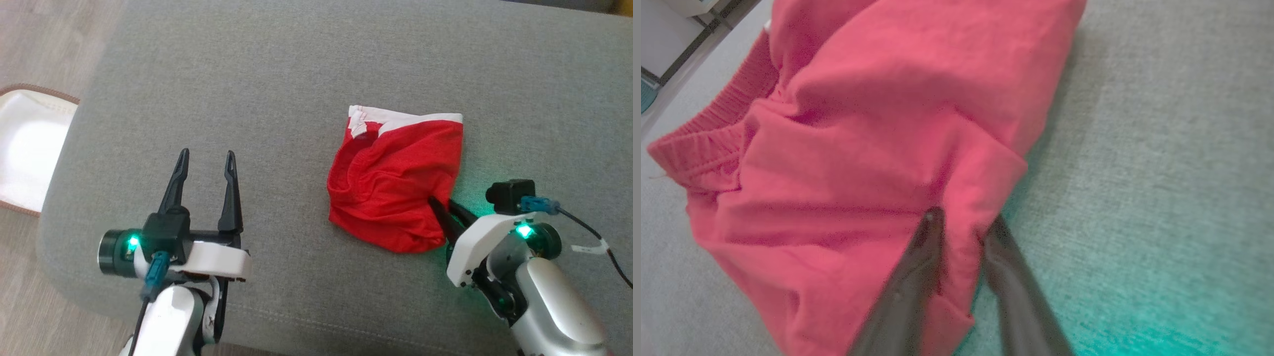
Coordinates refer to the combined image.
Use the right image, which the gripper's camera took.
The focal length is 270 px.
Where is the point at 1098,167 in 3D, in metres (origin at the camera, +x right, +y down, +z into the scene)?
(0.047, -0.003, 0.090)

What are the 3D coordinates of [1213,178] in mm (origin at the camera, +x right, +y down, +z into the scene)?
(74, 0, 76)

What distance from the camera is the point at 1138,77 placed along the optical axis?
0.10 metres

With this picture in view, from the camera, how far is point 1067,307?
0.251 ft

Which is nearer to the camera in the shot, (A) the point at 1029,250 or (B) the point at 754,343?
(A) the point at 1029,250

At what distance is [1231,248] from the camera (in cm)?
6.7

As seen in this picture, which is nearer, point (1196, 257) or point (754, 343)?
point (1196, 257)

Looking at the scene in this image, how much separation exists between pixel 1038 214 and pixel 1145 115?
0.163 feet

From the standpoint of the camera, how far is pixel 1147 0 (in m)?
0.11

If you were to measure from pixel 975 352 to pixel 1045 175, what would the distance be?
0.207 ft

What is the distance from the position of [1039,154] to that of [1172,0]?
0.284 ft

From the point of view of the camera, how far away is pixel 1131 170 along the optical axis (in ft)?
0.28

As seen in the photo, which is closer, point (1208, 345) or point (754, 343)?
point (1208, 345)

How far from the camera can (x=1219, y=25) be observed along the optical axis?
9.6cm

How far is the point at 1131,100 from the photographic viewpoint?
96 mm

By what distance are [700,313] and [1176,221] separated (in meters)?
0.24

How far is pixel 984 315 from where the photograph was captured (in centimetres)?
8.4
